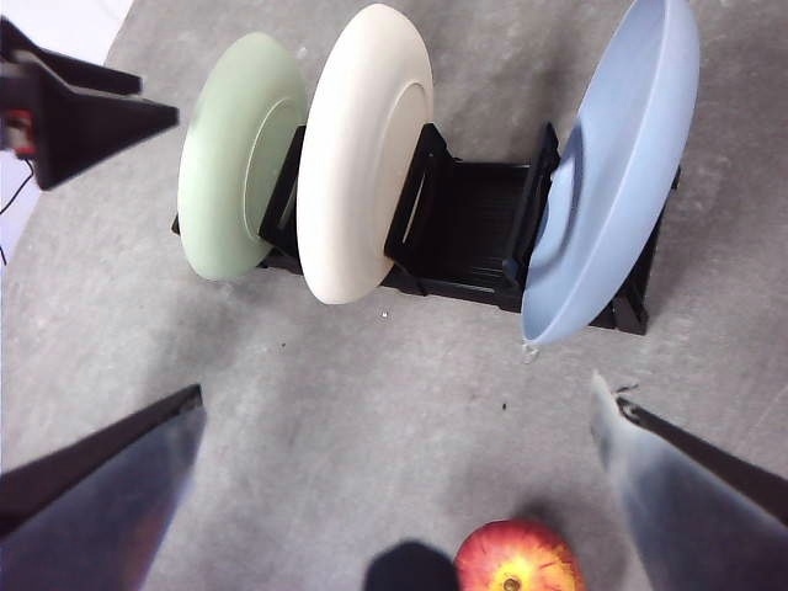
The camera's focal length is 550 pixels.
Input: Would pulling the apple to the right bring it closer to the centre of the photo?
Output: no
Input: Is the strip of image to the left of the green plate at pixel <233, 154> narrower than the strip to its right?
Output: yes
